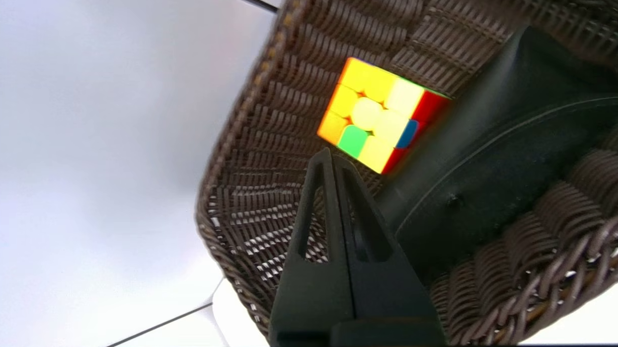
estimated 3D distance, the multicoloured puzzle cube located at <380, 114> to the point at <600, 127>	10.5 centimeters
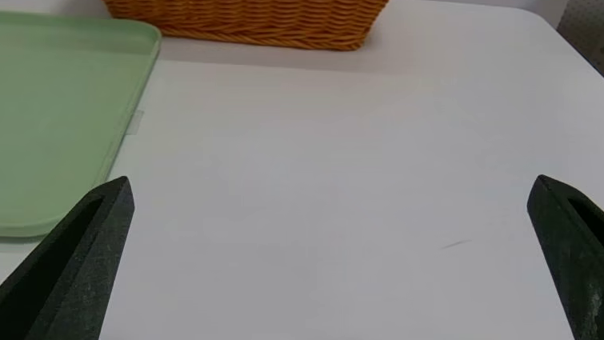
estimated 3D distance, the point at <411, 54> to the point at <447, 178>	18.7 centimeters
